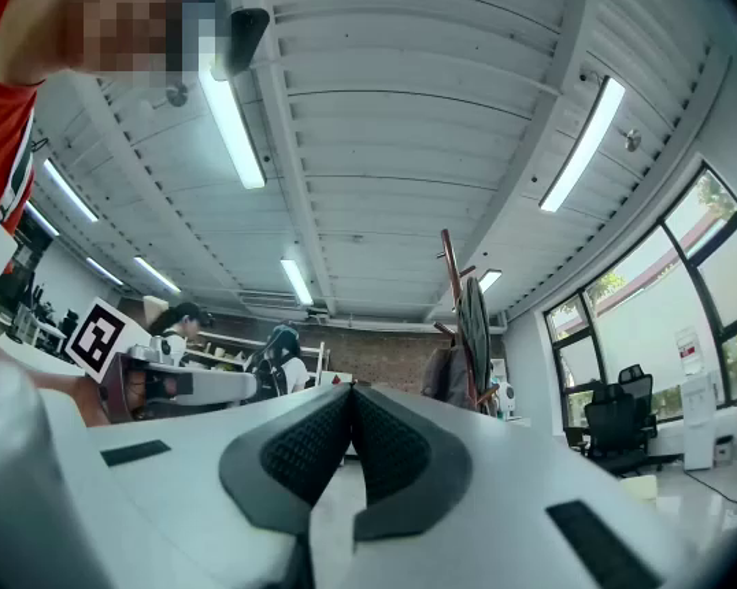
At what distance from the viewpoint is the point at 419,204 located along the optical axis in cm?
198.8

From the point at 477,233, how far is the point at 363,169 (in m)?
1.485

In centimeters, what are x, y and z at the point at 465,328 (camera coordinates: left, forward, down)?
(-26.8, 55.3, 9.6)

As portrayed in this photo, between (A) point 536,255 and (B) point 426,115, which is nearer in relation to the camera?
(B) point 426,115

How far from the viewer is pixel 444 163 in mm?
1559

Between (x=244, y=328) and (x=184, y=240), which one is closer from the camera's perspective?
(x=184, y=240)

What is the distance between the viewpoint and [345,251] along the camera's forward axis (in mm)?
2718

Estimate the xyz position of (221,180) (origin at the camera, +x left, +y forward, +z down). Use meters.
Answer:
(1.562, 1.687, -1.188)

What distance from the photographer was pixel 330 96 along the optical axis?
109.1 centimetres

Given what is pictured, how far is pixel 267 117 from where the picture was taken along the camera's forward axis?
1.082 metres

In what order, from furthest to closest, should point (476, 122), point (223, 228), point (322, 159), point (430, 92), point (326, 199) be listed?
point (223, 228)
point (326, 199)
point (322, 159)
point (476, 122)
point (430, 92)

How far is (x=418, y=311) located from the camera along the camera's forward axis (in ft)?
14.371

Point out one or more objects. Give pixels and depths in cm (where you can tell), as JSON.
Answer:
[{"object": "window wall", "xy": [725, 321]}, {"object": "coat stand", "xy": [454, 282], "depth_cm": 62.7}]

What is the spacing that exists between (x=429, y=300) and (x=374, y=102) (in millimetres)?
3347

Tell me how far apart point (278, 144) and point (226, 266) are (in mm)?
2699

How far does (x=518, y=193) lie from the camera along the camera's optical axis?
60.35 inches

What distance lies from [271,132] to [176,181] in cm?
156.2

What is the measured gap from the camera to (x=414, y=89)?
1.041 metres
